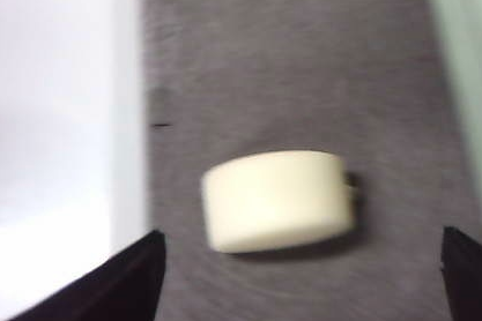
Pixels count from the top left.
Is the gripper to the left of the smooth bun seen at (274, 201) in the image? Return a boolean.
False

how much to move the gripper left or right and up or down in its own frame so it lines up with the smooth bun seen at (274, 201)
Left: 12 mm and down: 32 mm

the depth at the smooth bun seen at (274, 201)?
207 mm

